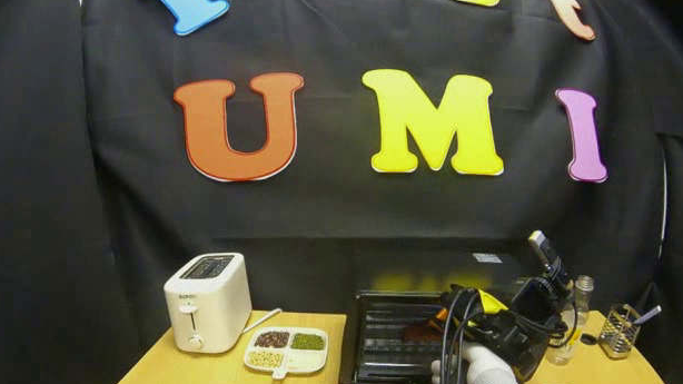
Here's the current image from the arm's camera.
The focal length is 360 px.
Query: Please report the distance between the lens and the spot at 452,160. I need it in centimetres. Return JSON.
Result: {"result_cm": 84.1}
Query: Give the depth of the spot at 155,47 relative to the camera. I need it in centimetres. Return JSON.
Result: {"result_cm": 77.7}
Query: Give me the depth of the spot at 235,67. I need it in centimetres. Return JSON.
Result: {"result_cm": 81.4}
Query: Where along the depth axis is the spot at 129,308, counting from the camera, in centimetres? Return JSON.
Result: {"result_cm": 78.5}
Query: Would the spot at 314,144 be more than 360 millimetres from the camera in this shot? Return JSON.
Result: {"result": true}
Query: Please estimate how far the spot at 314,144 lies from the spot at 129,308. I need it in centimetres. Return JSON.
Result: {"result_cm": 69.6}
